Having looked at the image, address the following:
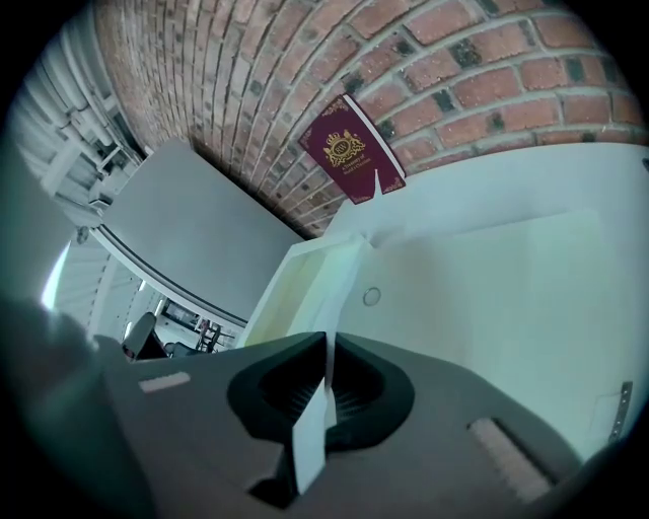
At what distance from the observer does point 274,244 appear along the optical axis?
68.9 cm

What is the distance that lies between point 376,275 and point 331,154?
0.890 ft

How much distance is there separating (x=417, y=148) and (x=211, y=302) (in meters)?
0.817

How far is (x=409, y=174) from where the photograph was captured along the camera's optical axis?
29.4cm

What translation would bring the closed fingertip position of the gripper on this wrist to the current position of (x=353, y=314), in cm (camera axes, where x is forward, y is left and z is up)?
(10.0, -4.5, -2.9)

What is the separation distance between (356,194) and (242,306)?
0.625 meters

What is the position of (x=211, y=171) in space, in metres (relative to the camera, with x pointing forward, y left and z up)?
(0.512, 0.491, 0.365)

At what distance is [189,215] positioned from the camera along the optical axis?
0.474 m

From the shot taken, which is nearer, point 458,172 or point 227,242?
point 458,172

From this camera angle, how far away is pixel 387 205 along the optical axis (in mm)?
298

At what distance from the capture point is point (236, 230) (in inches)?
23.22

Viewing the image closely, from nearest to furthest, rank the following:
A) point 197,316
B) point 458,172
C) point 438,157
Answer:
point 458,172 < point 438,157 < point 197,316

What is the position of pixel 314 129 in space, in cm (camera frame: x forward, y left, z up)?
(25.6, 2.3, 25.9)

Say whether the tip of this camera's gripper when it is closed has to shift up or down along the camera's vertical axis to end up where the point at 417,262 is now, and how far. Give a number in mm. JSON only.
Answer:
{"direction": "up", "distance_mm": 47}

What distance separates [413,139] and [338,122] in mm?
147

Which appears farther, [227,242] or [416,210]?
[227,242]

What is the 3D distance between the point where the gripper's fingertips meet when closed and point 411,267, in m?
0.145

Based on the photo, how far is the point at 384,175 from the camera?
0.937 ft

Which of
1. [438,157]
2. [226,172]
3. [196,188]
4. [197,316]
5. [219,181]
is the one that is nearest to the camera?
[438,157]

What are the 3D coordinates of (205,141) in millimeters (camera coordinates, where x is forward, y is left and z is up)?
(474, 539, 516)

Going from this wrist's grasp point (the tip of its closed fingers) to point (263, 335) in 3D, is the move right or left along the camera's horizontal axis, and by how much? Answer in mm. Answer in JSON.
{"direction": "left", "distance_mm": 128}

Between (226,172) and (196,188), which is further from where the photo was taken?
(226,172)

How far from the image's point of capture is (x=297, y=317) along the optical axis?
29.6cm

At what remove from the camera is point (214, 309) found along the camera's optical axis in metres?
0.528

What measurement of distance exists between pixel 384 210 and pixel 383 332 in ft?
0.775

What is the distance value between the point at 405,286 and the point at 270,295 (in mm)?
264

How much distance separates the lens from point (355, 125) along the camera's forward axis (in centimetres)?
21.9
